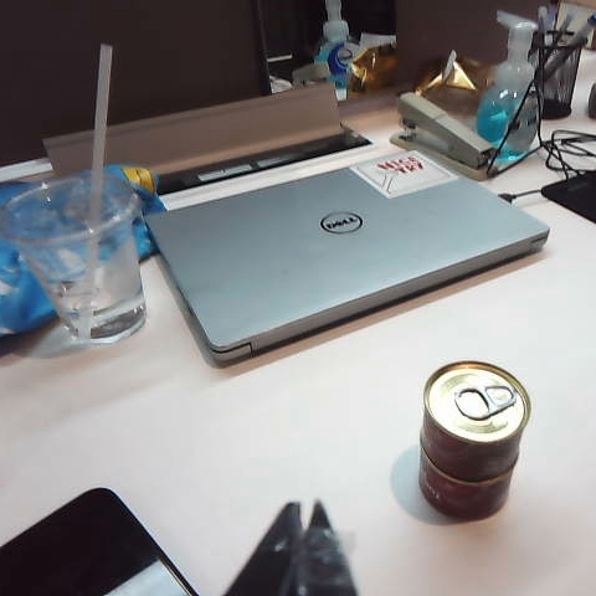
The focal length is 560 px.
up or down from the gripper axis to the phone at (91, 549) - down
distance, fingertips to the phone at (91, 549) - 25.7 centimeters
